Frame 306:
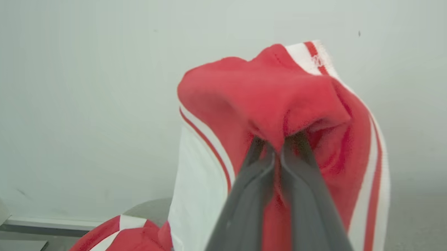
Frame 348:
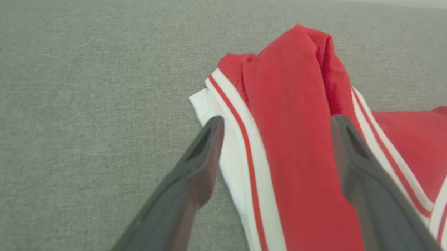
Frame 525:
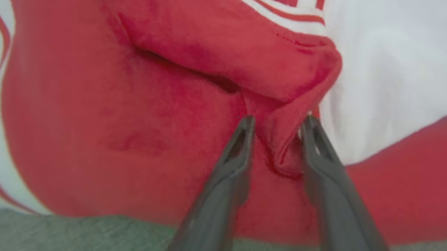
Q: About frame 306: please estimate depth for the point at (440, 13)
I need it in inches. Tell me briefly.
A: That's 15.1 in.
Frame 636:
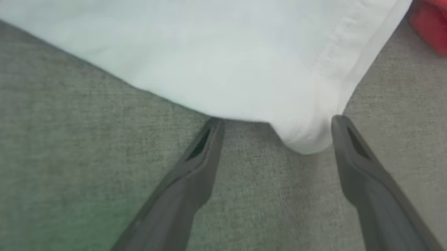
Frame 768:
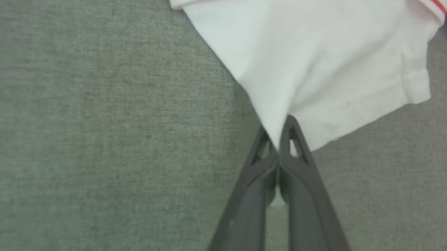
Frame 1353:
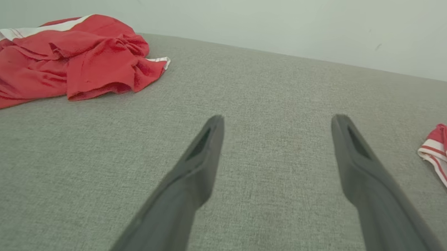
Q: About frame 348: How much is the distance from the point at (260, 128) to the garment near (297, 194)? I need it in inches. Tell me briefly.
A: That's roughly 2.0 in.
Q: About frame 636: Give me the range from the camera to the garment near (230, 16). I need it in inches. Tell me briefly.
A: The camera is 4.3 in from the garment near (230, 16).
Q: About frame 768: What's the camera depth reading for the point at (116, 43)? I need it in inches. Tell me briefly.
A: 4.8 in.
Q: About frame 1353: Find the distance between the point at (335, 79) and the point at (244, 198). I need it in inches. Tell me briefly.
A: The distance is about 10.4 in.
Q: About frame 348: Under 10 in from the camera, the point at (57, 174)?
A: yes
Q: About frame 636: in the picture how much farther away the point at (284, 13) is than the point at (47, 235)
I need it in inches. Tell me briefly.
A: The point at (284, 13) sits 1.0 in further back.
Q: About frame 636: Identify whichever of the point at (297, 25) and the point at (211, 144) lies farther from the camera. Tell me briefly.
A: The point at (297, 25) is more distant.
